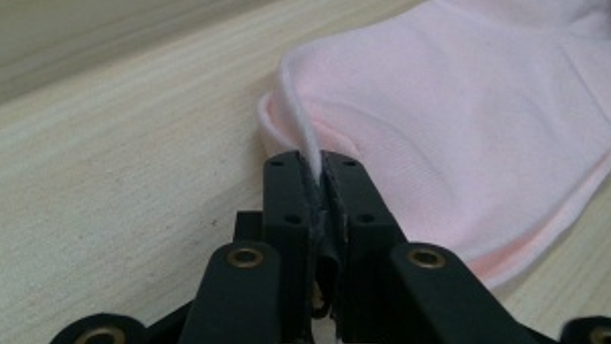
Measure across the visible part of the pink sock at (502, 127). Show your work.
Physical size ~ 8.7 cm
Edge pixels: (409, 10), (574, 217)
Size in pixels = sqrt((574 - 409)**2 + (217 - 10)**2) = 265 px
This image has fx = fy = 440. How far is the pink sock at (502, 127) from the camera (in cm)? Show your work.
Depth = focal length * physical size / size in pixels = 440 * 8.7 / 265 = 14.4 cm
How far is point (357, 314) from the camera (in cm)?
7.2
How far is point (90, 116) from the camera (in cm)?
12.1
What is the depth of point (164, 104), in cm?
12.8
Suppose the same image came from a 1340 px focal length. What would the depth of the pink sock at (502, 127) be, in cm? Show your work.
Depth = focal length * physical size / size in pixels = 1340 * 8.7 / 265 = 44.0 cm
